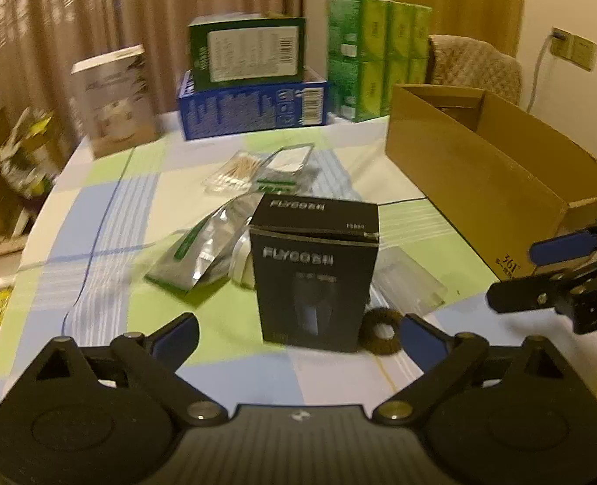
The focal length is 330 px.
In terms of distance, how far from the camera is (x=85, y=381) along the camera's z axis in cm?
6.1

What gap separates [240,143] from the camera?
1.825ft

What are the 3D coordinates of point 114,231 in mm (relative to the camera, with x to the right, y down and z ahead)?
(-243, -14, 383)

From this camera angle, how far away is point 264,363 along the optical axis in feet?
0.857

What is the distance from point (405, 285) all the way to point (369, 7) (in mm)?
512

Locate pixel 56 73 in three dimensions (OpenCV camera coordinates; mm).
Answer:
(-1172, -810, 1091)

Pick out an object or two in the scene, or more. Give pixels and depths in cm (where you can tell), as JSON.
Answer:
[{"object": "open cardboard box", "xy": [498, 180], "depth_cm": 29.8}, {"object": "black FLYCO box", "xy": [316, 276], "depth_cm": 21.2}, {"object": "brown hair tie", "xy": [380, 331]}]

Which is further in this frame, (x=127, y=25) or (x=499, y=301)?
(x=127, y=25)

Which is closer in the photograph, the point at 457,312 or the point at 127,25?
the point at 457,312

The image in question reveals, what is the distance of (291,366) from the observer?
0.260 m

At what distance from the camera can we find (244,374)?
253mm

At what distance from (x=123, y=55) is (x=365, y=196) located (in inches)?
19.05

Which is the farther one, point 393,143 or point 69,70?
point 69,70

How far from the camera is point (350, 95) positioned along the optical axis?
60.8 cm

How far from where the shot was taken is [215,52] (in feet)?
1.555

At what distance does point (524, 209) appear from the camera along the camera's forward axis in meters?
0.270

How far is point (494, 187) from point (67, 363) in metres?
0.377

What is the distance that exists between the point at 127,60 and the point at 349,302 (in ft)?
1.756
